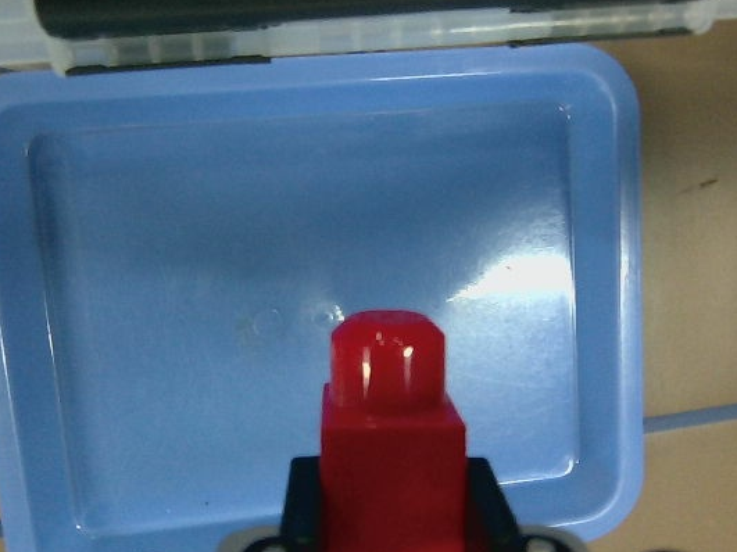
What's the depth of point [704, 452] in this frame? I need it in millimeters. around 394 millimeters
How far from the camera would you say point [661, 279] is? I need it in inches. around 14.7 inches
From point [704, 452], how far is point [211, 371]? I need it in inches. around 11.6 inches
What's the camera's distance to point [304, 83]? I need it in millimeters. around 304 millimeters
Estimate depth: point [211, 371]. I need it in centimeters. around 34.2 centimeters
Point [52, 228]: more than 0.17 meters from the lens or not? yes
